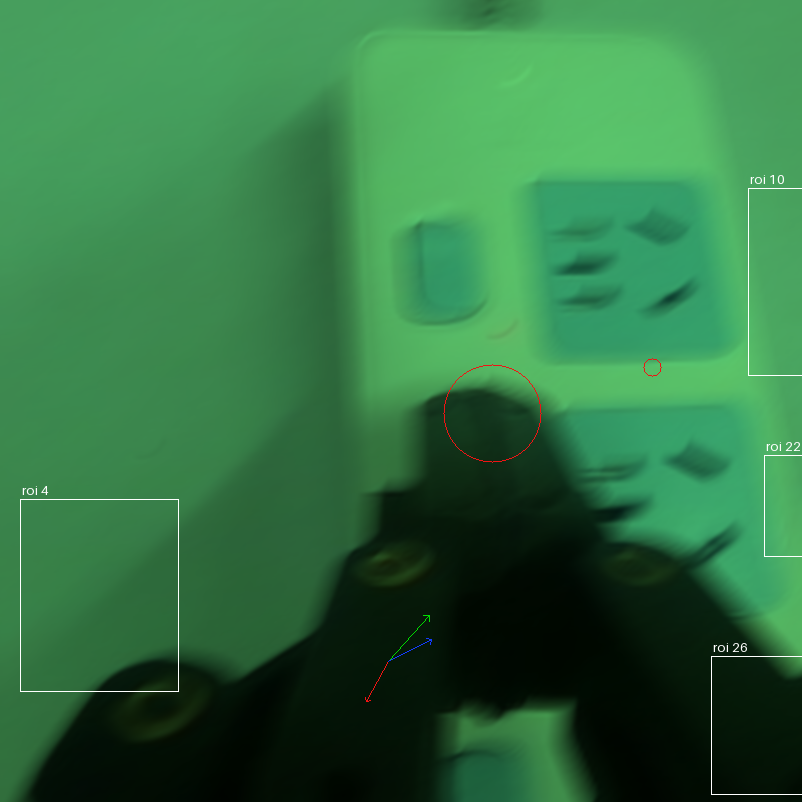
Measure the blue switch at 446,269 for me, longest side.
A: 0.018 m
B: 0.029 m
A: 0.018 m

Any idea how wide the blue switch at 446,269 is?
0.012 m

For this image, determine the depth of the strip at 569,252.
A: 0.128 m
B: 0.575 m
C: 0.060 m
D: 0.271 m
A: 0.128 m

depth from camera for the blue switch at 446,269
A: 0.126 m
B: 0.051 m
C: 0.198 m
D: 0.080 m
A: 0.126 m

